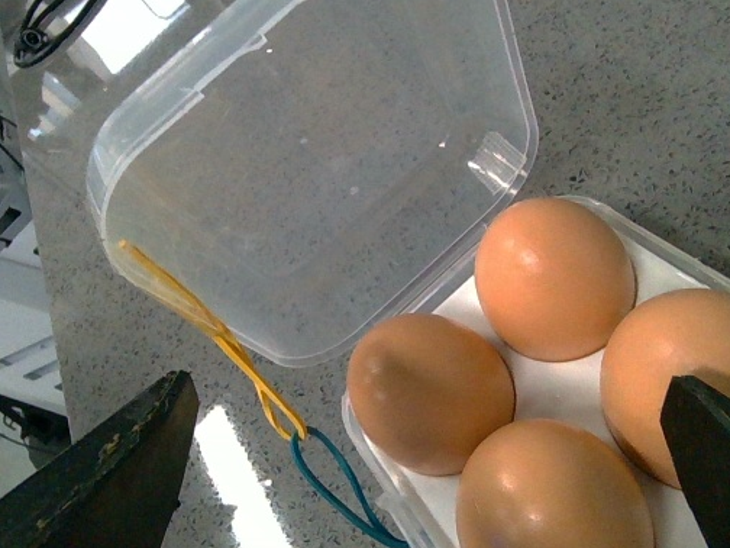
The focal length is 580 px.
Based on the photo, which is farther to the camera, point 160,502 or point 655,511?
point 655,511

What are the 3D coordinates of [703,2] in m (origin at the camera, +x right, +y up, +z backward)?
(0.157, 0.126, -0.260)

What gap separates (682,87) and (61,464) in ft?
0.873

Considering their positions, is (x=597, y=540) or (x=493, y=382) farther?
(x=493, y=382)

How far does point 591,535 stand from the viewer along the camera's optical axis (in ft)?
0.377

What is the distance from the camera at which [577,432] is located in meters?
0.133

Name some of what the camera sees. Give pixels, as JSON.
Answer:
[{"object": "blue band", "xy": [341, 487]}, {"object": "yellow band", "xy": [197, 319]}]

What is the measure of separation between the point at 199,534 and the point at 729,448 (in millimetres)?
223

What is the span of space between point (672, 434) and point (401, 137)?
0.678 ft

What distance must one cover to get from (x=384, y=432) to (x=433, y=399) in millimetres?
16

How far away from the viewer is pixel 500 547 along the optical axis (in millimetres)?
120

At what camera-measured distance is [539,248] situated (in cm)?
15.3

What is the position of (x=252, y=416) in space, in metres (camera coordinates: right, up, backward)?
(-0.052, -0.065, -0.267)

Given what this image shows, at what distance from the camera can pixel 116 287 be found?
35.9 centimetres

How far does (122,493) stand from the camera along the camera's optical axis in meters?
0.078

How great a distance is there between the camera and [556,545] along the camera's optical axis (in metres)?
0.115

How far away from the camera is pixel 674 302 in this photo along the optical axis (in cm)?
13.3

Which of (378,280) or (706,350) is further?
(378,280)
